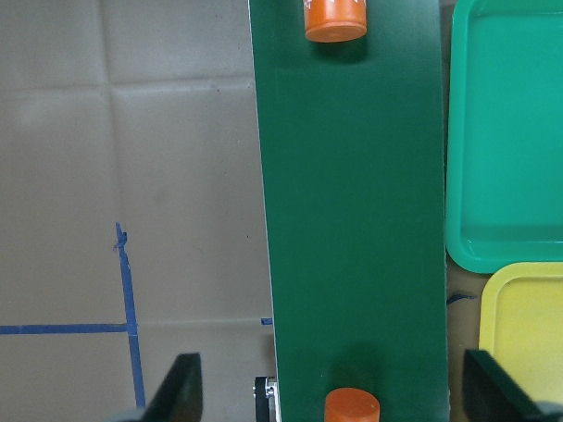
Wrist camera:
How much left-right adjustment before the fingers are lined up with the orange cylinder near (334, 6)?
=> Right: 1.3 cm.
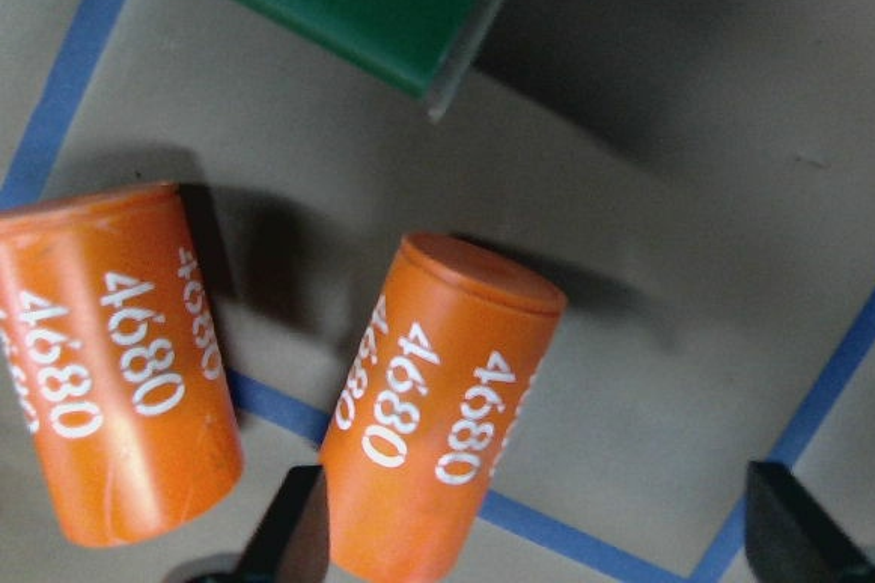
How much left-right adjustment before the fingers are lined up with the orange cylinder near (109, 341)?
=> Left: 9.7 cm.
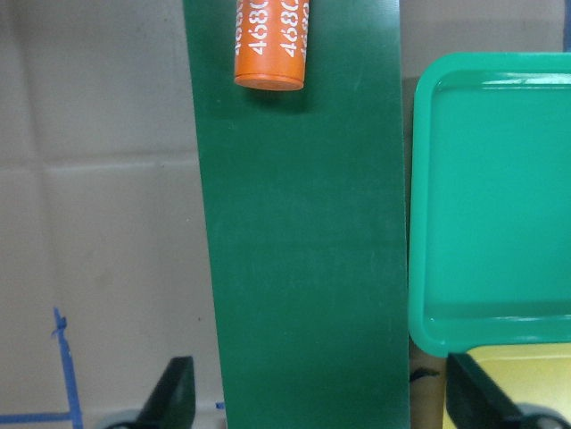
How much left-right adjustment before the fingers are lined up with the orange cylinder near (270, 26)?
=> Left: 2.2 cm.
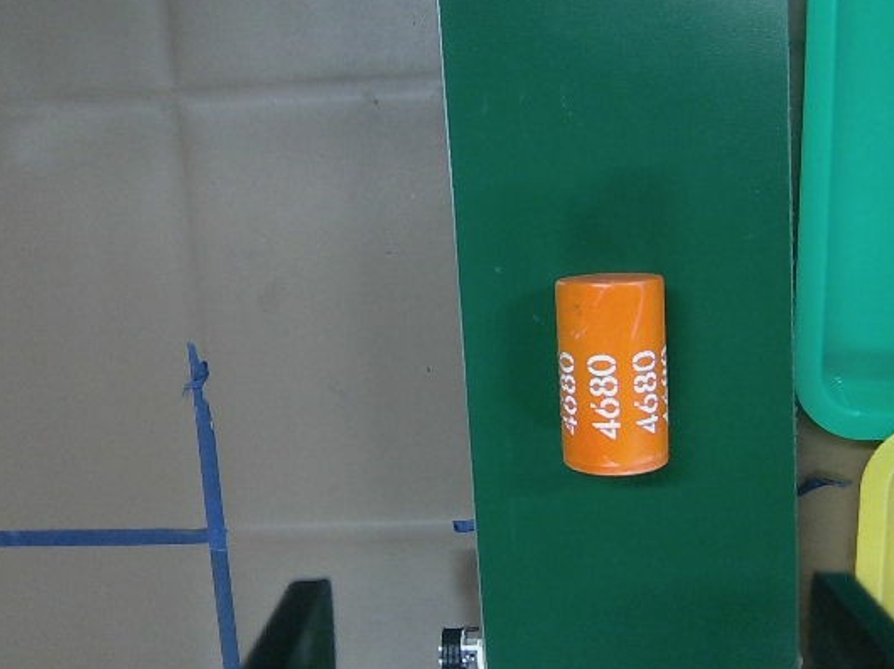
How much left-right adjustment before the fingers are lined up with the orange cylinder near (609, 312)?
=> Right: 2.8 cm.
